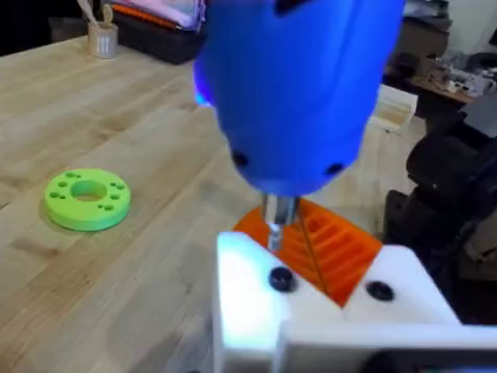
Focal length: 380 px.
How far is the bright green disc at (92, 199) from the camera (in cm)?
39.4
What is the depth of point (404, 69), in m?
1.66
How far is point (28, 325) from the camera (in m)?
0.30
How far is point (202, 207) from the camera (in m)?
0.46
